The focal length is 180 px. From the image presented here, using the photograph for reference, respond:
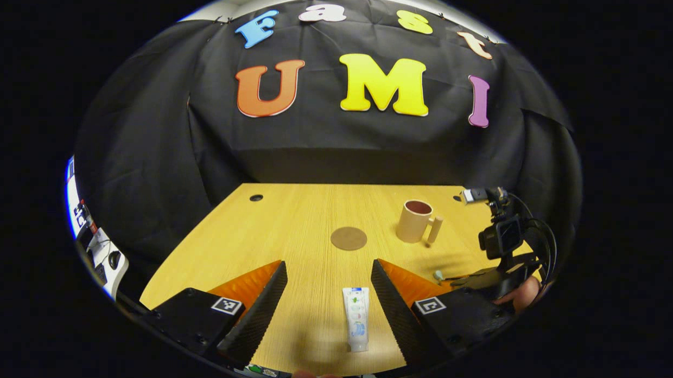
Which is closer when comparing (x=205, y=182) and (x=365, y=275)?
(x=365, y=275)

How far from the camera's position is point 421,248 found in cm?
36.9

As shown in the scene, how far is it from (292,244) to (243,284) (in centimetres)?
30.8

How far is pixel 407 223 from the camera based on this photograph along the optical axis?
0.38m

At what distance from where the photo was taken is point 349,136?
0.62 metres

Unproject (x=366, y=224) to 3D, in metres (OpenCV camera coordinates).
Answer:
(0.084, 0.112, 0.466)

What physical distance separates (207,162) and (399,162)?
0.84 meters

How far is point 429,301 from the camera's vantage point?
0.209ft

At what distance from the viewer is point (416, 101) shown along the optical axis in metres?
0.56

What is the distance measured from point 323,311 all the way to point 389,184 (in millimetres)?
604

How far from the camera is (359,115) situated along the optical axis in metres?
0.59

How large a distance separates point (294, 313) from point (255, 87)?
2.651ft

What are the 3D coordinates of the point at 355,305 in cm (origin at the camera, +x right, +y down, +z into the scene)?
(3.4, 22.4, 23.0)

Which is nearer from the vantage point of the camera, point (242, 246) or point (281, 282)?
point (281, 282)

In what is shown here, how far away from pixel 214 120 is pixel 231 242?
1.906 feet

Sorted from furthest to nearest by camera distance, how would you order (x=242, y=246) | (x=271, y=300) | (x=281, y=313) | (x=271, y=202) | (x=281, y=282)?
1. (x=271, y=202)
2. (x=242, y=246)
3. (x=281, y=313)
4. (x=281, y=282)
5. (x=271, y=300)

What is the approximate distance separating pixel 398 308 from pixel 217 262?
39.2 cm

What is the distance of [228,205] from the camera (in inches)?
20.93

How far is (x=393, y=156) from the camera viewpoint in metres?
0.66

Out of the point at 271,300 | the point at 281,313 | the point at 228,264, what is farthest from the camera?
the point at 228,264

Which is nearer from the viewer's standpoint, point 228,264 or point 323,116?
point 228,264

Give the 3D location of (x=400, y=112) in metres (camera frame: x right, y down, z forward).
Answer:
(0.250, -0.338, 0.582)

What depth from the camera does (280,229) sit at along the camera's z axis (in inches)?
17.13
